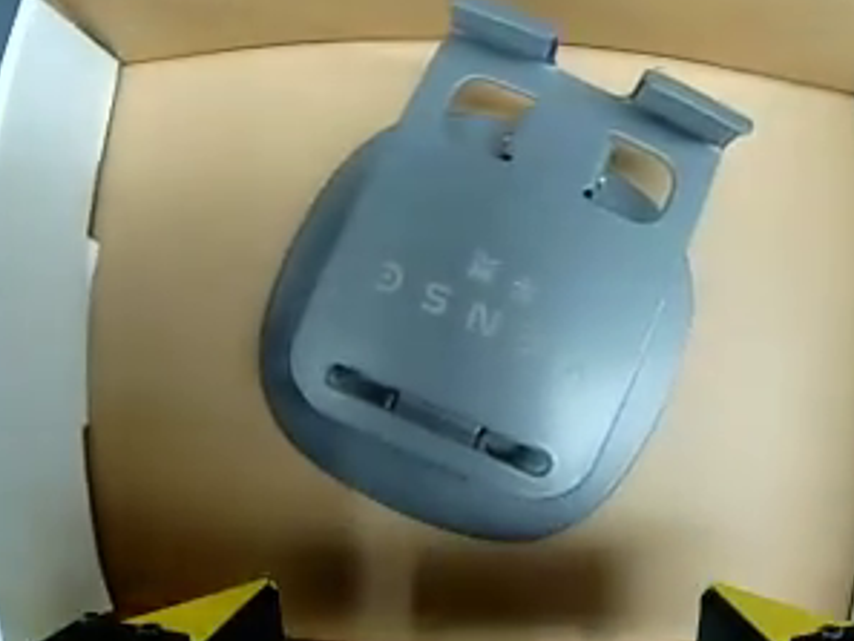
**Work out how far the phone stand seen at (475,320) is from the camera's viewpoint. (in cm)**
Maybe 10.0 cm.

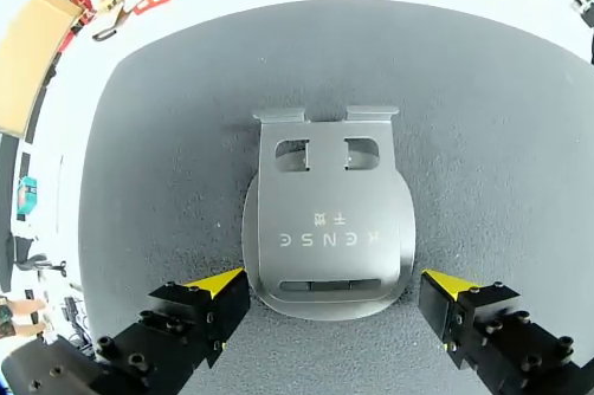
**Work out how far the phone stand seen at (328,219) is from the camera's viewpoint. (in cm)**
Maybe 9.9 cm.

